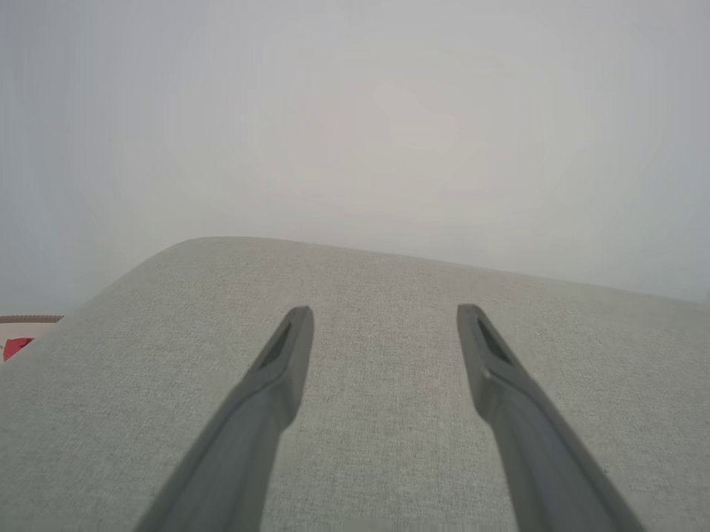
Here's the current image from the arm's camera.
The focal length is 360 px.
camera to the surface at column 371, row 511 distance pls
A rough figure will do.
0.20m
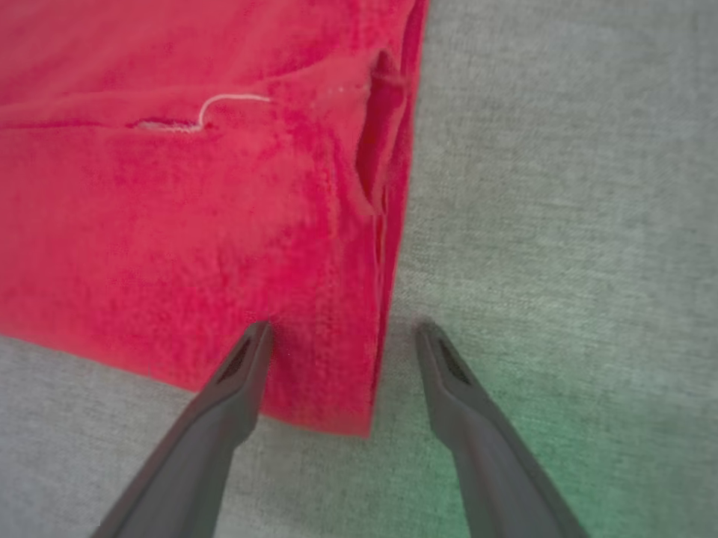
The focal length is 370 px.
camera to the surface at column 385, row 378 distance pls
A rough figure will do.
0.10m
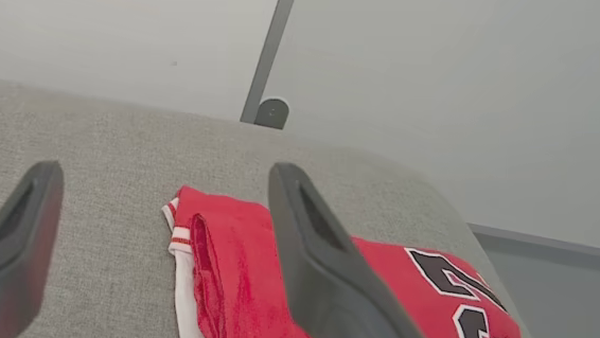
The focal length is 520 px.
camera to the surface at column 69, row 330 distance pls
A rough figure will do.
0.25m
